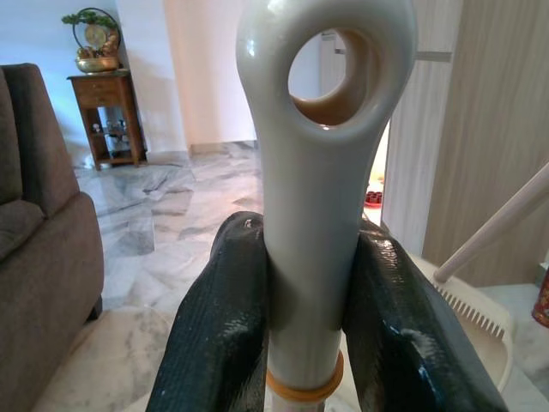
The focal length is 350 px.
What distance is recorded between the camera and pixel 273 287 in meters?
0.079

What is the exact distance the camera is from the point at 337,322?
0.279 ft

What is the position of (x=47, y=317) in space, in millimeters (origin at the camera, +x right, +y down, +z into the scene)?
(-545, 266, 820)

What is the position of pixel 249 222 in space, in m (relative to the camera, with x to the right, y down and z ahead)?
(-0.007, 0.004, 0.083)

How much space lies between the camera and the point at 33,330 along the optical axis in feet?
2.584

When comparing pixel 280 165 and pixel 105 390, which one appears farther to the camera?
pixel 105 390

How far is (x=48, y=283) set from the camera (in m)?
0.825

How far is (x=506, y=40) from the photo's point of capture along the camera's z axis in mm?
866

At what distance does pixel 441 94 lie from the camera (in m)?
0.945

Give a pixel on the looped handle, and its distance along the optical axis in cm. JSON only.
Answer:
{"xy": [321, 172], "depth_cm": 6.2}

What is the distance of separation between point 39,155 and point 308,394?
977mm

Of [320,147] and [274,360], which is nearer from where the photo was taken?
[320,147]

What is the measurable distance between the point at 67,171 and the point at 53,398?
1.931 ft

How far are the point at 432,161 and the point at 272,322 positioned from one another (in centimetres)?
103.4

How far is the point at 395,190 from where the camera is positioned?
130.0cm

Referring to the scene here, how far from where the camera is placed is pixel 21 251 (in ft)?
2.545
